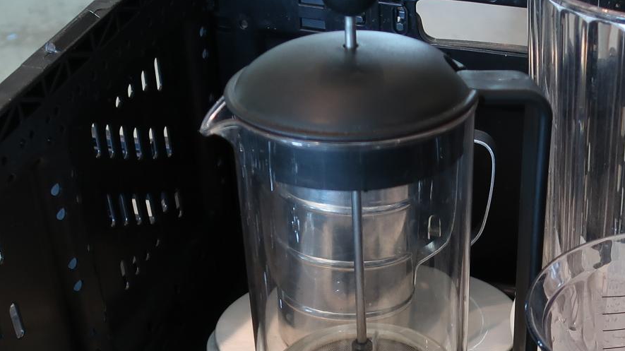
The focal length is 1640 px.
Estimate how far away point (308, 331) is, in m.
0.74
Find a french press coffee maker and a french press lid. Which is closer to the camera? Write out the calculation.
French press coffee maker: at (369, 258), depth: about 74.0 cm
French press lid: at (349, 75), depth: about 61.0 cm
Comparison: 61.0 < 74.0
Closer: french press lid
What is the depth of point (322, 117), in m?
0.60
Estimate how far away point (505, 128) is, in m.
0.86
